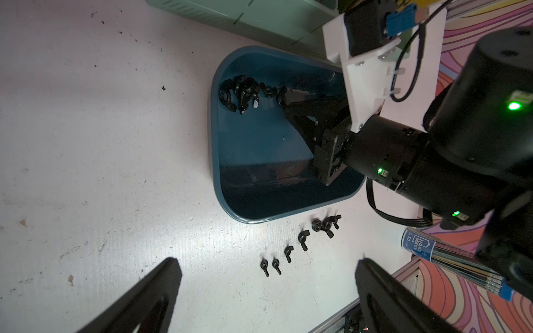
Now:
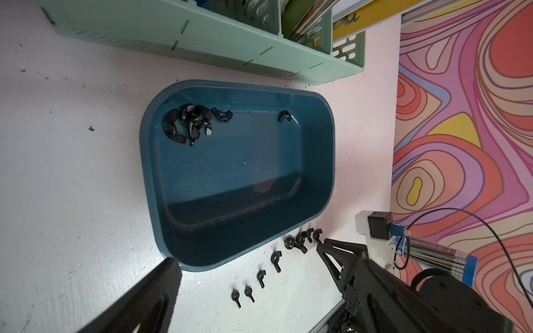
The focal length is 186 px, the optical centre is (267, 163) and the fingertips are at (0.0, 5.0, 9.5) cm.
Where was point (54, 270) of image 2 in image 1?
[126, 205]
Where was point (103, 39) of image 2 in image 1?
[181, 10]
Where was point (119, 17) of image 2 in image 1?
out of view
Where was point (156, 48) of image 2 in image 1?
[220, 22]
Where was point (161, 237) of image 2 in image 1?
[219, 184]
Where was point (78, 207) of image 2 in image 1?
[148, 154]
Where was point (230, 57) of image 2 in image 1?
[282, 34]
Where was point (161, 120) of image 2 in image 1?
[218, 88]
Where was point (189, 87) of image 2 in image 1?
[250, 52]
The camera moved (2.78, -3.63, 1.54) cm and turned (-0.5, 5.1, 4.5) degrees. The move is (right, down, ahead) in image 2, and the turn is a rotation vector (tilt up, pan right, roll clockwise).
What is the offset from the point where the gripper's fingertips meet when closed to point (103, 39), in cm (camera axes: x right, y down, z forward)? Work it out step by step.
Same point in image 1: (181, 10)
Lens distortion: small
Without the rotation = (181, 10) rotated by (0.5, -5.1, -4.5) degrees = (146, 8)
Shift in x = 146 - 103 = 43 px
Pixels from centre = 146 - 267 = -121 px
Depth = (focal length × move right - pixels from centre × move ahead) / shift = (186 × 2.78 - (-121) × 1.54) / 43 = (517.08 - (-186.34)) / 43 = 703.42 / 43 = 16.4 cm
Right of the camera ≈ -14.5 cm
Down from the camera ≈ -10.3 cm
From the fingertips = (right, down, depth) - fingertips = (-14.5, -10.3, 16.4) - (0.0, 5.0, 9.5) = (-14.5, -15.3, 6.9) cm
Between the fingers? no
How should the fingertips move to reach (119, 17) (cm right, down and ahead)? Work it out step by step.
Same point in image 1: out of view, so can't triangulate
Depth by eye ≈ 12.9 cm
Right of the camera ≈ -10.3 cm
Down from the camera ≈ -9.5 cm
From the fingertips = (right, down, depth) - fingertips = (-10.3, -9.5, 12.9) - (0.0, 5.0, 9.5) = (-10.3, -14.5, 3.4) cm
Between the fingers? no
